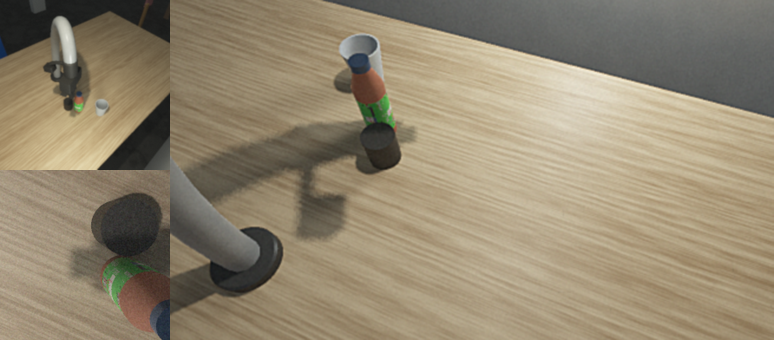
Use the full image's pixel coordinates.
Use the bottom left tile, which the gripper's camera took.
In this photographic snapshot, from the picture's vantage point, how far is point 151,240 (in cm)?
32.7

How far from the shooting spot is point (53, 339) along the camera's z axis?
1.289ft

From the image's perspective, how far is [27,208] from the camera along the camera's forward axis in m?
0.36

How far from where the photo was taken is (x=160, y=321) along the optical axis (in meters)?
0.24

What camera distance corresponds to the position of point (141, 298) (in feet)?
0.87

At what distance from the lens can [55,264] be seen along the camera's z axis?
37.9cm

